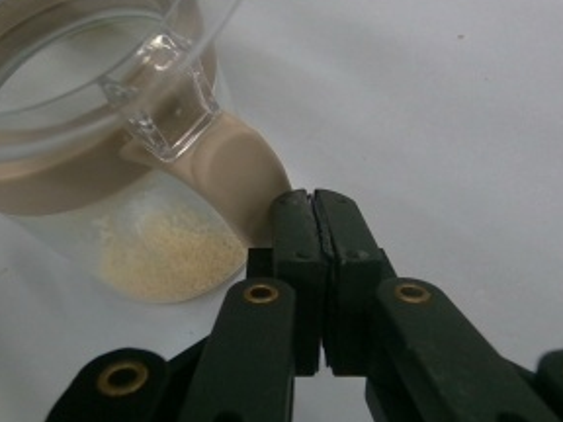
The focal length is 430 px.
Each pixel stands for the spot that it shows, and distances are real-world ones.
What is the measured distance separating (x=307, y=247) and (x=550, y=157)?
0.444ft

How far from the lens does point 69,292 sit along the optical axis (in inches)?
6.94

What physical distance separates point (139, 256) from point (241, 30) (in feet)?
0.472

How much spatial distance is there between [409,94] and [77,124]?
151 millimetres

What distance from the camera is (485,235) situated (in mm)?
154

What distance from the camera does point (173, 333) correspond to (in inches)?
6.23

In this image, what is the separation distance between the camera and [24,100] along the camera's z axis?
247 mm

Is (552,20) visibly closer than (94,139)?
No

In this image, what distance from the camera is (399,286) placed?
7.2cm

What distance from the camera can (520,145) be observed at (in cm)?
17.0

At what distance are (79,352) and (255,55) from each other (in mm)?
166

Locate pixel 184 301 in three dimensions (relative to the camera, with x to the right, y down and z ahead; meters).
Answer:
(-0.037, 0.035, 0.164)

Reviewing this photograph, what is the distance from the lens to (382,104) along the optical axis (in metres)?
0.194

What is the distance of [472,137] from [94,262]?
167 mm

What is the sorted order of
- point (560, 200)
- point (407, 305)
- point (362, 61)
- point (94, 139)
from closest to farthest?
point (407, 305) → point (94, 139) → point (560, 200) → point (362, 61)

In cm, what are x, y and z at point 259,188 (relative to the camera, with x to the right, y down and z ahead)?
(-0.5, -0.5, 8.6)

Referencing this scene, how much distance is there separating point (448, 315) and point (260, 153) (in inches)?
1.71

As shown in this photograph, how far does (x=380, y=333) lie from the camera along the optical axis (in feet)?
0.225

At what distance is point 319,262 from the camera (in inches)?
2.91

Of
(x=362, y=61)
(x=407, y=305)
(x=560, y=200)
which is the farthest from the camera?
(x=362, y=61)

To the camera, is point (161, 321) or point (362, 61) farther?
point (362, 61)

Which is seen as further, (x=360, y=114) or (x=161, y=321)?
(x=360, y=114)

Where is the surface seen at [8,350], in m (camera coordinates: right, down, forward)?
(-0.109, 0.056, 0.168)
